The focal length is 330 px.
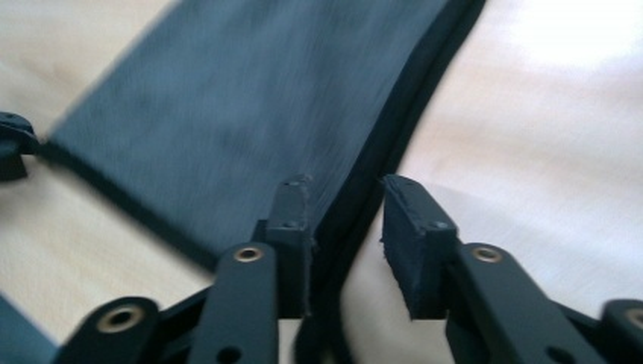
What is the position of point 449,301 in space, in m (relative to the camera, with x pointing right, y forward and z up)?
(0.027, 0.069, -0.025)

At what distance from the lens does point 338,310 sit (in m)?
0.10

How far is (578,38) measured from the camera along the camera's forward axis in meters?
0.14

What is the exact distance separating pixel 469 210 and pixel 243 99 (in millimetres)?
116

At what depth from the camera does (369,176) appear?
0.378 ft

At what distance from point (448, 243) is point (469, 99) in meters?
0.10

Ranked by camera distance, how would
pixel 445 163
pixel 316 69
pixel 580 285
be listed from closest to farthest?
pixel 580 285
pixel 445 163
pixel 316 69

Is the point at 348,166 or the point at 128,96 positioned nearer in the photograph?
the point at 348,166

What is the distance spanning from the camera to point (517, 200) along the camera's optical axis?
0.12m

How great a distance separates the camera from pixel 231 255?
2.66 inches

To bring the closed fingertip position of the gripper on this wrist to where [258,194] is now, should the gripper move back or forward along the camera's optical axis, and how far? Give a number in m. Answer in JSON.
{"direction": "forward", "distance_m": 0.019}

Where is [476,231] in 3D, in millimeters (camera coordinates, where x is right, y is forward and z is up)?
(56, 117, -18)

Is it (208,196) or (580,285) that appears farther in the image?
(208,196)

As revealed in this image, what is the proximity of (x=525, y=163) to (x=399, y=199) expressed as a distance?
7.3 cm

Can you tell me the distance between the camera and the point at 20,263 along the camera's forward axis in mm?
168

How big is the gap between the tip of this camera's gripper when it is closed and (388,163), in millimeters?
21

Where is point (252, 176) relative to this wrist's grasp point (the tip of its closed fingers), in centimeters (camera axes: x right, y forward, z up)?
(-3.7, 2.6, 0.9)

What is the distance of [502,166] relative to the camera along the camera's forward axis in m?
0.13

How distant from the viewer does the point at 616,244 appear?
0.342ft

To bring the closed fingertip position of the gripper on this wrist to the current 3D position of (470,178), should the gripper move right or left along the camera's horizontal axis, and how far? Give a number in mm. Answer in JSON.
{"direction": "right", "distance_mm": 49}

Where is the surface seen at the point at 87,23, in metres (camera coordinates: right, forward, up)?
(-0.197, 0.276, 0.134)

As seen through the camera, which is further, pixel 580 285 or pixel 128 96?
pixel 128 96

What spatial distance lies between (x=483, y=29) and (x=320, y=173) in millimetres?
112

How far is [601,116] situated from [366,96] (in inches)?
3.53

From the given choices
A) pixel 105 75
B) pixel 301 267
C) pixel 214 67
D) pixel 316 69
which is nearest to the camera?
pixel 301 267

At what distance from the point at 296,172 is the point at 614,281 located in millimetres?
109

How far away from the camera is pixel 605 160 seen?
117mm
